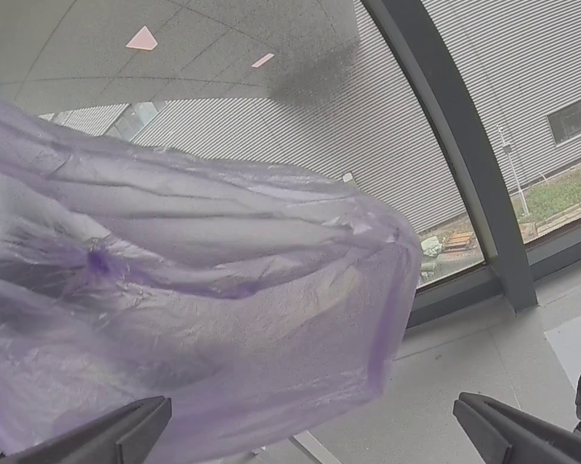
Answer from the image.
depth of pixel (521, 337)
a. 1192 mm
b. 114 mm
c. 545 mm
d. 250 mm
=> c
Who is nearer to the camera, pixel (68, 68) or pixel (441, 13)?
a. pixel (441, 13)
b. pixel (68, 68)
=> a
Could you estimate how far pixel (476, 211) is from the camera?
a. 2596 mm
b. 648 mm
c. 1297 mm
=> b
